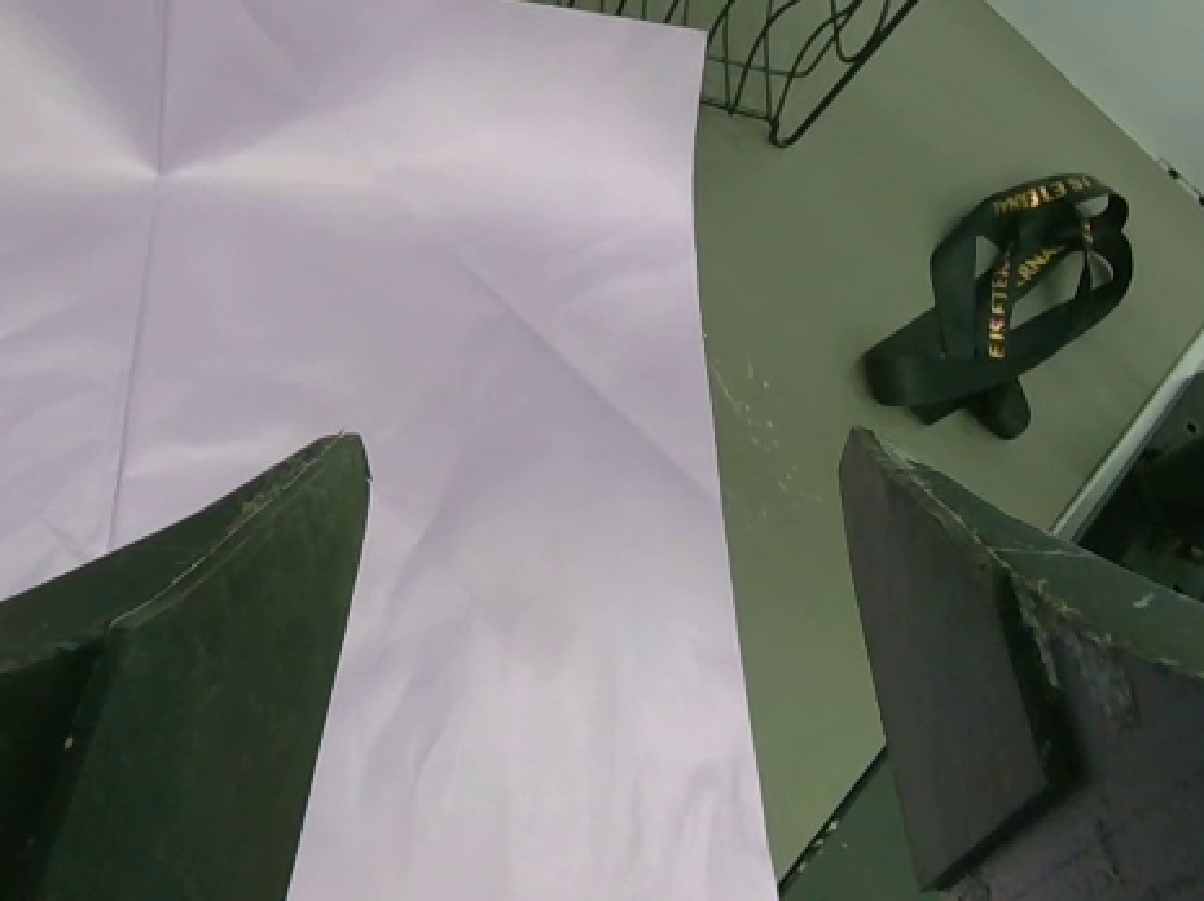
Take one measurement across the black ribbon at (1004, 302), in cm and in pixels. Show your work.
Real span ≈ 9.2 cm
Edges: (934, 250), (1061, 345)
Span in the image = √((1061 − 934)² + (345 − 250)²) = 159 px
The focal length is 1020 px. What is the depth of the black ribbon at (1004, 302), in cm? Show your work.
Distance from the camera = focal length × real span / span in the image = 1020 × 9.2 / 159 = 59.0 cm
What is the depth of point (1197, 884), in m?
0.06
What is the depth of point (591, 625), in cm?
44.0
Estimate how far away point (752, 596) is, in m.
0.47
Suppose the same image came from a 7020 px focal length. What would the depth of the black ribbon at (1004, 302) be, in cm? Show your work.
Distance from the camera = focal length × real span / span in the image = 7020 × 9.2 / 159 = 406.2 cm
